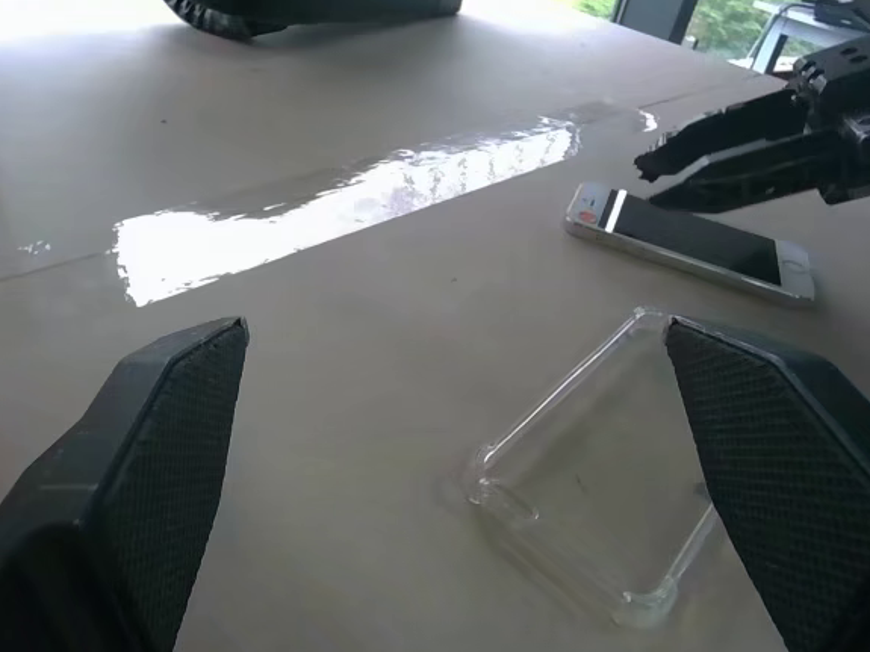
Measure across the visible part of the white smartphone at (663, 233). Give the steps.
Real size ≈ 12.0 cm
Endpoints: (569, 204), (813, 281)
Size in pixels = √((813 - 569)² + (281 - 204)²) = 256 px
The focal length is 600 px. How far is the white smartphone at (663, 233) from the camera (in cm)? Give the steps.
Distance from the camera = focal length · real size / size in pixels = 600 · 12.0 / 256 = 28.1 cm
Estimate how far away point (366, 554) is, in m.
0.15
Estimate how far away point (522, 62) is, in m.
0.52
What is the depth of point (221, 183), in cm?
29.0
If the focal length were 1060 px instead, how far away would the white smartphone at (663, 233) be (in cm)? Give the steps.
Distance from the camera = focal length · real size / size in pixels = 1060 · 12.0 / 256 = 49.7 cm
